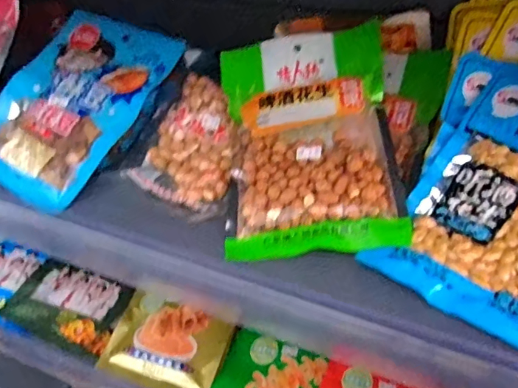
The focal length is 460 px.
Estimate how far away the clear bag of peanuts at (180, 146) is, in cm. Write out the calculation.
Edges: (219, 85), (146, 192)
Physical span ≈ 14.0 cm
Span in pixels = √((219 - 146)² + (192 - 85)²) = 130 px
Distance = focal length · physical span / span in pixels = 460 · 14.0 / 130 = 49.5 cm
